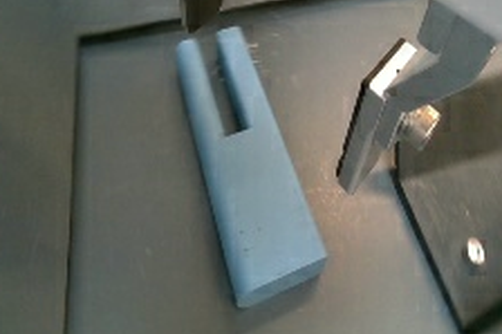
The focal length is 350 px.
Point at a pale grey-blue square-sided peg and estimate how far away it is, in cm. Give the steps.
Location: (270, 238)
Edges: (205, 176), (288, 154)
Span in the image = sqrt((288 - 205)**2 + (176 - 154)**2) = 86 px
Actual span ~ 5.1 cm
Distance from the camera = focal length * actual span / span in the image = 350 * 5.1 / 86 = 20.8 cm
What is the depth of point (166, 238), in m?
0.21
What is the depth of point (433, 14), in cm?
9.0
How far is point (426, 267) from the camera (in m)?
0.21
